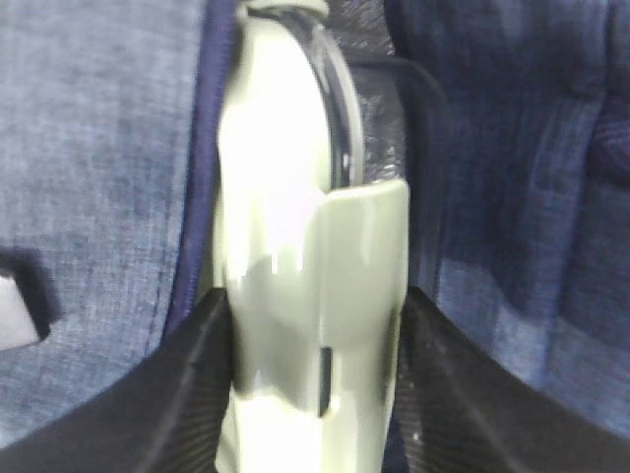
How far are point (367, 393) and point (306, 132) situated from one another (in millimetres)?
57

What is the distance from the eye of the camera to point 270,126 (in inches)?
3.51

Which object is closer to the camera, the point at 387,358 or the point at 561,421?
the point at 561,421

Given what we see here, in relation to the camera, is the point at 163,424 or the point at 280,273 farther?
the point at 280,273

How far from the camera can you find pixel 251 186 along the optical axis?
9.3 centimetres

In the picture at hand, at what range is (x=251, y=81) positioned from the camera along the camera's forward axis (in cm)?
9.1

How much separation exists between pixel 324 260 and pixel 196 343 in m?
0.028

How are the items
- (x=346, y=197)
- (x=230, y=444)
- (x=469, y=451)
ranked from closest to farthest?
(x=469, y=451) < (x=346, y=197) < (x=230, y=444)

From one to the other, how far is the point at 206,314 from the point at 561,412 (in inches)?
2.57

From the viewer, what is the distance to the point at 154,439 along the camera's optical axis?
6.2 cm

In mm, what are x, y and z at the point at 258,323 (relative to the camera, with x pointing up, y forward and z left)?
(-22, 101, 12)

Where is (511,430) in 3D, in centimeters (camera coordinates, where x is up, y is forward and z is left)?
(-2.8, 6.4, -2.6)

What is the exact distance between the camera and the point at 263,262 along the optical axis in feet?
0.313

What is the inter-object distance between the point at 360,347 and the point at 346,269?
0.060 ft

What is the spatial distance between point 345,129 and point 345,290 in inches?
1.19

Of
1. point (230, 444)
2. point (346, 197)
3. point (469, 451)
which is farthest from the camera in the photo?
point (230, 444)

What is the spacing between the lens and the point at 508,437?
0.062m

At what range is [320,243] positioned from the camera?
88mm

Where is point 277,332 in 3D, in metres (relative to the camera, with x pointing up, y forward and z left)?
(-0.023, 0.099, 0.008)

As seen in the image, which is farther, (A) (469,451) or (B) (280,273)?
(B) (280,273)

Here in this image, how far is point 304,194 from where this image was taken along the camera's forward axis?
0.088 meters

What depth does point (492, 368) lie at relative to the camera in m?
0.082
